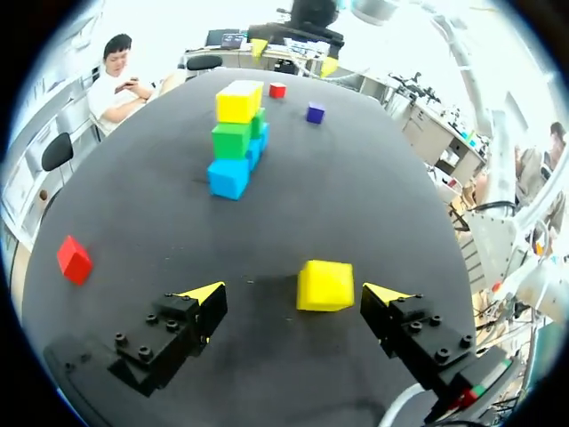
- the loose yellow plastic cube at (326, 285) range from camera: 4.6 inches
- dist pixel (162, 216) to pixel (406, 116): 94.4 inches
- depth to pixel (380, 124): 16.3 inches
